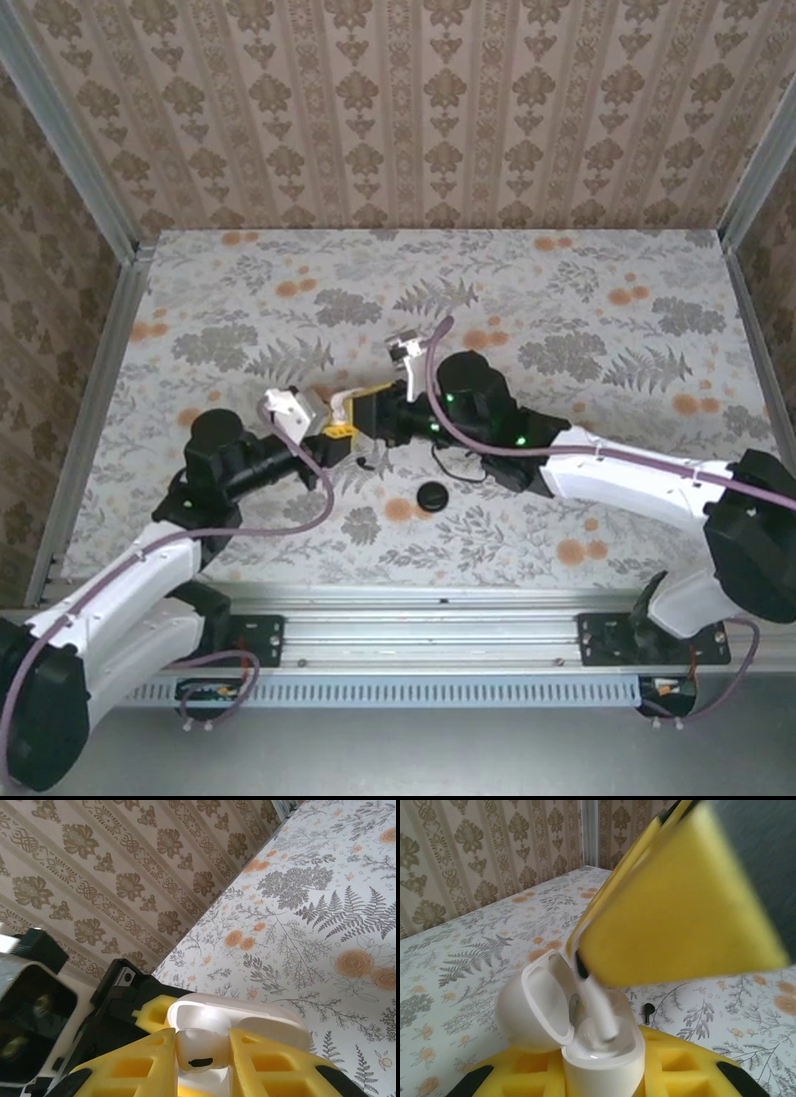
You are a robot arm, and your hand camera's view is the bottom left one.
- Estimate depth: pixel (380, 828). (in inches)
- It's roughly 15.8 in from the lens.
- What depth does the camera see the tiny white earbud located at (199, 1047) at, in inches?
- Depth: 3.2 in.
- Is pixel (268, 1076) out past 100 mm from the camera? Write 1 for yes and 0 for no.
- 0
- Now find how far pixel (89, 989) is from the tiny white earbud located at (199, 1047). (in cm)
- It's about 9.6 cm.
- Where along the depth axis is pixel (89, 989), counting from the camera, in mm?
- 149 mm, roughly.
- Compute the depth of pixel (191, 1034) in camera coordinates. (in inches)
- Pixel (191, 1034) sits about 3.3 in away.
